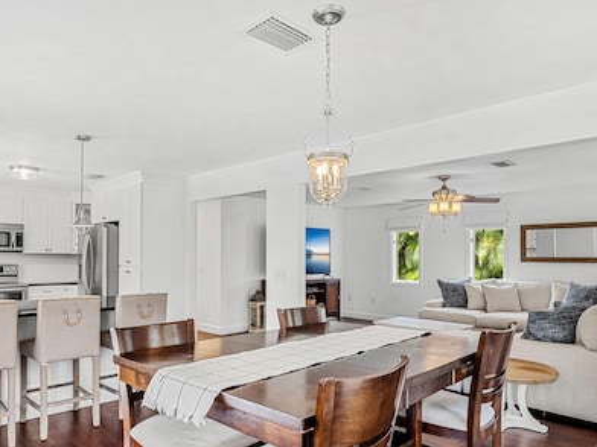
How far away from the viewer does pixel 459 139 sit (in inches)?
143

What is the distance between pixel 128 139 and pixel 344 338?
2.80m

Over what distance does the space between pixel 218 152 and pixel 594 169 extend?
450 centimetres

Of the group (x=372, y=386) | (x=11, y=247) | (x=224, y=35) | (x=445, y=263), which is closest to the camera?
(x=372, y=386)

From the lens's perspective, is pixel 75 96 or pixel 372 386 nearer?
pixel 372 386

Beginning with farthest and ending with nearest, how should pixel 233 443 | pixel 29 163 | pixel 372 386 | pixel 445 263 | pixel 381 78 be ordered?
pixel 445 263, pixel 29 163, pixel 381 78, pixel 233 443, pixel 372 386

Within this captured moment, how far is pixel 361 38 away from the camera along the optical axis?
7.91 ft

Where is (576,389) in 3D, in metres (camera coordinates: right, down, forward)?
(2.11, 1.29, 3.72)

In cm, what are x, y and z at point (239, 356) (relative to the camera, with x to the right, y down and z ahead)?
(-26, 58, 199)

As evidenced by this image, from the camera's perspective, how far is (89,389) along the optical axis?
3797 mm

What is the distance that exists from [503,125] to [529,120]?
16 cm

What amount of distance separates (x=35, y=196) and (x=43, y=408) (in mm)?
4590

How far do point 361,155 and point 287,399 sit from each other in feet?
10.1

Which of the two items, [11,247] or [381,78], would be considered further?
[11,247]

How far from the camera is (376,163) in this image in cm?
412

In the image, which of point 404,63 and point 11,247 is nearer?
point 404,63

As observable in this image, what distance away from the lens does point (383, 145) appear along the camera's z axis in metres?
4.08

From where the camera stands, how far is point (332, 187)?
2522 millimetres

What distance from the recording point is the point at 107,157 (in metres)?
4.86

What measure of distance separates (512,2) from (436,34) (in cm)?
35

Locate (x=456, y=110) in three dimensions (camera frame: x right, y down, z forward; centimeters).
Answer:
(110, -79, 354)

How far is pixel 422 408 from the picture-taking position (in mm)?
2080

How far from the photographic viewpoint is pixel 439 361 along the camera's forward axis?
6.40 feet
